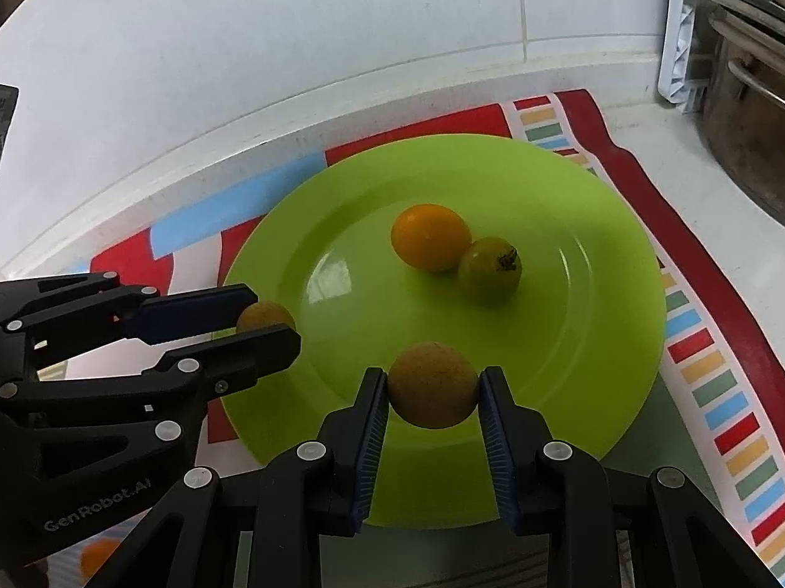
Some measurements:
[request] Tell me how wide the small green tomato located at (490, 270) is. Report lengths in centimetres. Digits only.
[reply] 2.8
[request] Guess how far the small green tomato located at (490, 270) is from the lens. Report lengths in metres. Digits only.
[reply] 0.161
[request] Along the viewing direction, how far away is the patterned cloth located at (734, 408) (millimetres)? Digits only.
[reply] 126
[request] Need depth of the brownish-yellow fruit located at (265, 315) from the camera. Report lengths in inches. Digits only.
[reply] 5.6
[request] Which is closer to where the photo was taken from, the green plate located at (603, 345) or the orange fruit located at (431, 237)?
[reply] green plate
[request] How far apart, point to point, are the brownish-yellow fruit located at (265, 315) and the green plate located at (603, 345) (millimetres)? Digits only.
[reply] 137
